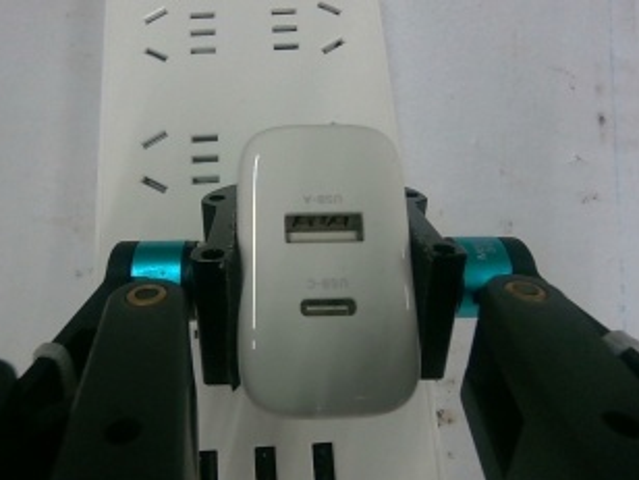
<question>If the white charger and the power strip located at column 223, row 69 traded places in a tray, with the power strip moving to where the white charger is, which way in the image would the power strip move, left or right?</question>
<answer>Right.</answer>
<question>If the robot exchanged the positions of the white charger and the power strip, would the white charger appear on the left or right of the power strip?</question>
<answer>Left.</answer>
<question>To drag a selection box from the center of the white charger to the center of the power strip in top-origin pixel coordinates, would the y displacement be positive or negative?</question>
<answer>Negative.</answer>
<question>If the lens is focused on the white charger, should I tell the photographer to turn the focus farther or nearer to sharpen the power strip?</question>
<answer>Farther.</answer>
